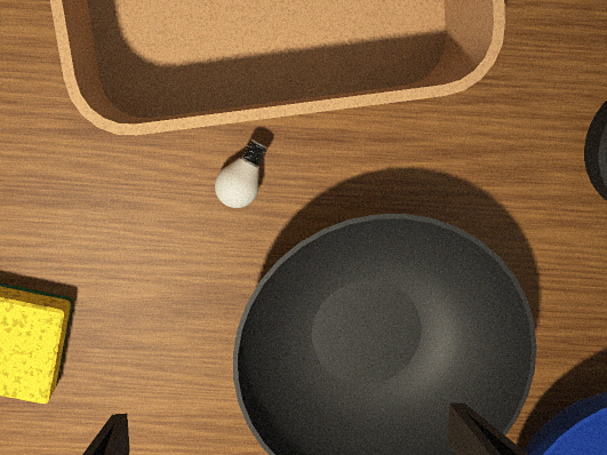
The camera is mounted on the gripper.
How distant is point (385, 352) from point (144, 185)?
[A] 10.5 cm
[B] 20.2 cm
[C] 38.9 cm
[B]
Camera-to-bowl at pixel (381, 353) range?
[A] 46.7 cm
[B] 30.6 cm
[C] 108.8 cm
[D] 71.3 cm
[A]
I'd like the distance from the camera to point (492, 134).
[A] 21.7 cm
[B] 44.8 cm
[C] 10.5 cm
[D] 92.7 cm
[B]
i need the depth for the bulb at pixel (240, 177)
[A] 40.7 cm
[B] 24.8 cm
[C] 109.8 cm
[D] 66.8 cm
[A]
